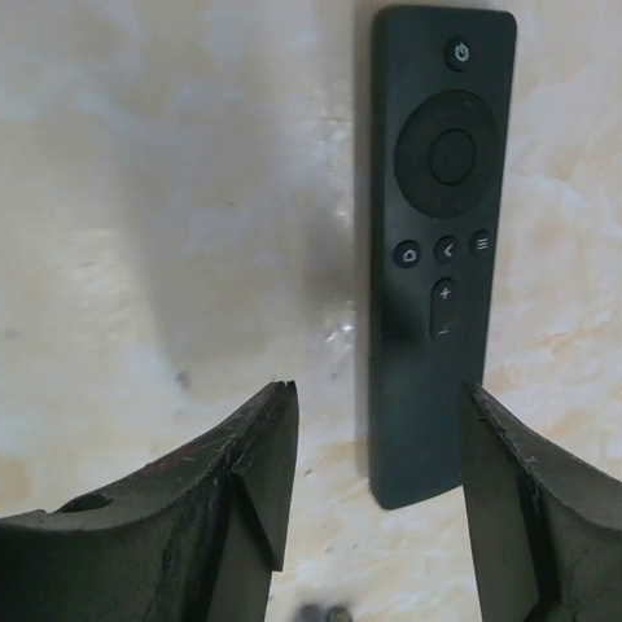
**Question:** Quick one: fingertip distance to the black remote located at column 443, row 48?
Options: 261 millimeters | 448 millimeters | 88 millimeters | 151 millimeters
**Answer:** 88 millimeters

